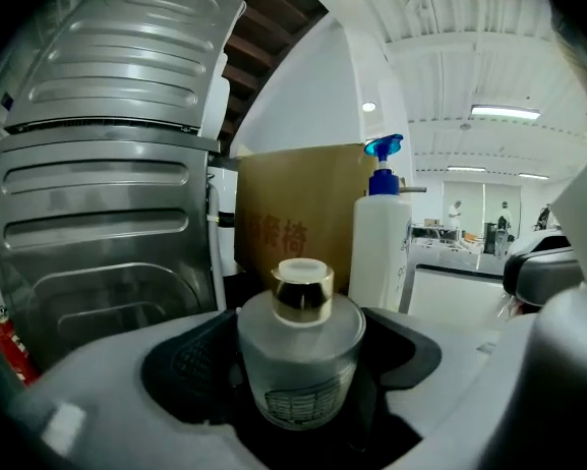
Depth to the spot at [415, 117], please. No need to be exact. Spell it out. Answer: Two hundred centimetres
Depth to the spot at [269, 111], please. No need to be exact. Spell it out. Answer: One hundred thirty centimetres
Tell me how far into the scene the spot at [393, 160] sits, measured from the camera. No need to be exact. Spell it out. Answer: One hundred thirty-four centimetres
Find the real distance, not the image one, between the spot at [398, 122] and the spot at [235, 171]. No need to be exact. Spell it out. Answer: One hundred seventy-two centimetres
distance from camera to the spot at [191, 240]? No need to be exact. Spell it out. Answer: Twenty-nine centimetres
I wonder if the spot at [235, 171] is further away from the camera than the spot at [398, 122]. Answer: No
How far off is the spot at [324, 211] from whoever took this picture? No need to be exact. Spell it out. Answer: Thirty-three centimetres
